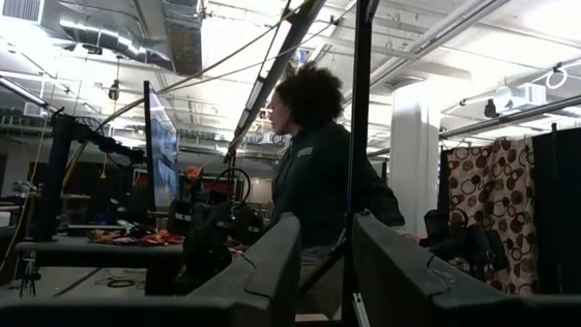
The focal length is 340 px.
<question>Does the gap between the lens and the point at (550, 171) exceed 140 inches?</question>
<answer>No.</answer>
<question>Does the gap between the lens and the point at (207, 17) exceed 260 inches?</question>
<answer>No.</answer>
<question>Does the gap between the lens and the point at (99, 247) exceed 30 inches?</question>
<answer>Yes.</answer>
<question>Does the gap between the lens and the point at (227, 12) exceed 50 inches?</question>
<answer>Yes.</answer>
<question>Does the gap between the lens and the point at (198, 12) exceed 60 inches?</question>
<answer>Yes.</answer>
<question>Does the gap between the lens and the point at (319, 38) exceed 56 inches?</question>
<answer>Yes.</answer>
